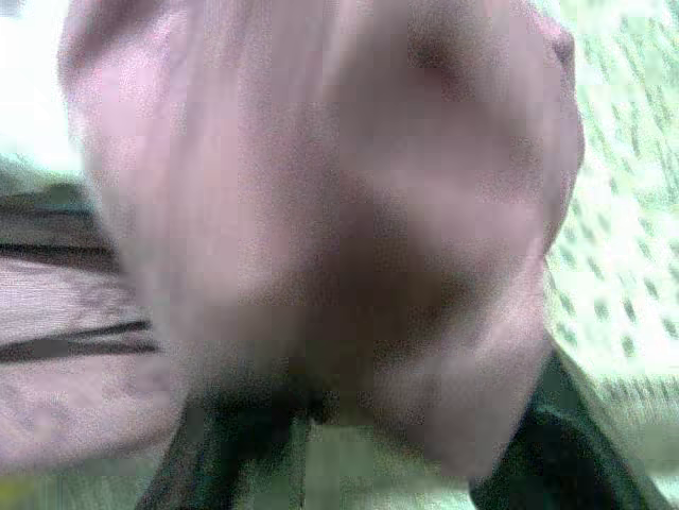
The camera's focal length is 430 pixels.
> Estimate the camera's range to the surface at (233, 424). Answer in a sentence.
The camera is separated from the surface at (233, 424) by 62 millimeters.
> Find the depth of the surface at (532, 449). Answer in a sentence.
From the lens, the surface at (532, 449) is about 62 millimeters away.
> 46 millimeters — is the surface at (234, 417) closer than that to the camera?
Nope.
> How far does the camera sit from the surface at (489, 428)? Answer in a sentence.
In camera coordinates, the surface at (489, 428) has a depth of 60 millimeters.
> the camera and the surface at (207, 427) more than 150 millimeters apart?
Nope.
> Does the surface at (537, 451) fall at a range of less than 100 millimeters from the camera?
Yep.
> How far away from the viewer does the surface at (226, 437) sit? Answer in a sentence.
The distance between the lens and the surface at (226, 437) is 62 millimeters.
